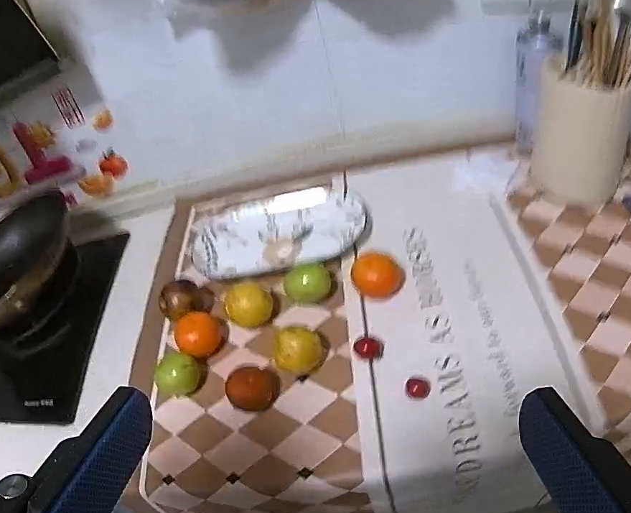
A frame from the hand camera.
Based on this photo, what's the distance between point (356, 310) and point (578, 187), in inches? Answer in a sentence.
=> The 3D distance between point (356, 310) and point (578, 187) comes to 15.1 inches.
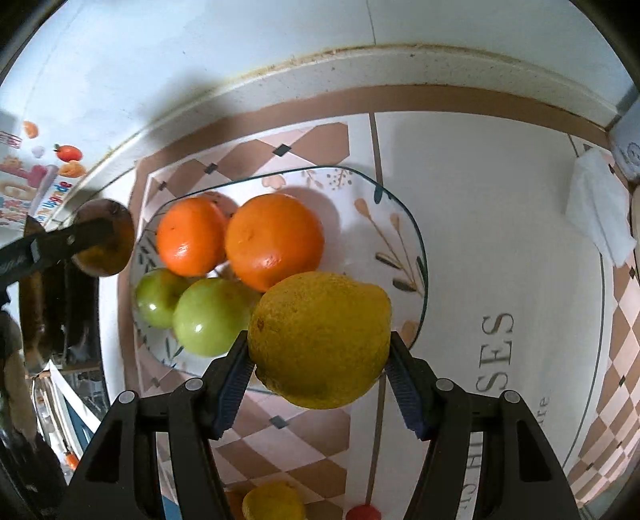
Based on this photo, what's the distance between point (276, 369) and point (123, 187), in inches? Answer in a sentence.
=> The 3D distance between point (276, 369) and point (123, 187) comes to 15.5 inches.
